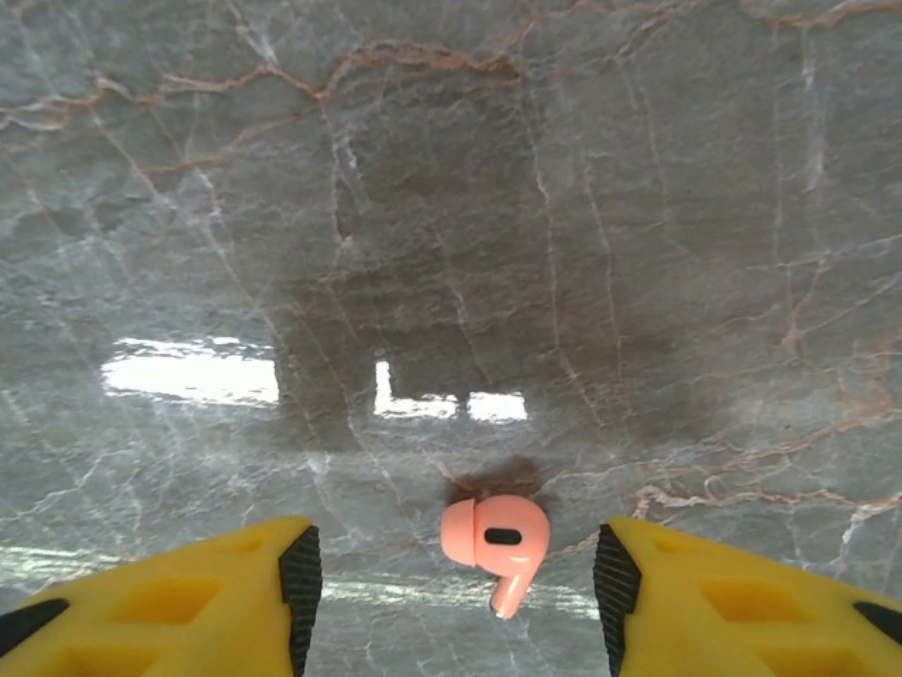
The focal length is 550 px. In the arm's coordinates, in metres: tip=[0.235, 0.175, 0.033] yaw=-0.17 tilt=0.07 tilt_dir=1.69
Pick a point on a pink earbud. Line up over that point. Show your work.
Pink earbud: pixel (496, 543)
Where the gripper would land: (460, 470)
Error right in the image ≈ 0.008 m
Error up in the image ≈ -0.010 m
Image right, in the arm's axes = (cos(yaw), sin(yaw)) = (cos(-0.17), sin(-0.17)) = (0.986, -0.169)
Image up, in the arm's axes = (-sin(yaw), cos(yaw)) = (0.169, 0.986)
Move = error right * image right + error up * image up = 0.008 * (0.986, -0.169) + (-0.010) * (0.169, 0.986) = (0.006, -0.011) m
Goal = tip + move = (0.235, 0.175) + (0.006, -0.011) = (0.241, 0.164) m
Length of the move = sqrt(0.006^2 + (-0.011)^2) = 0.013 m
Lined up already (within 0.02 m)? 0.013 < 0.02, so yes
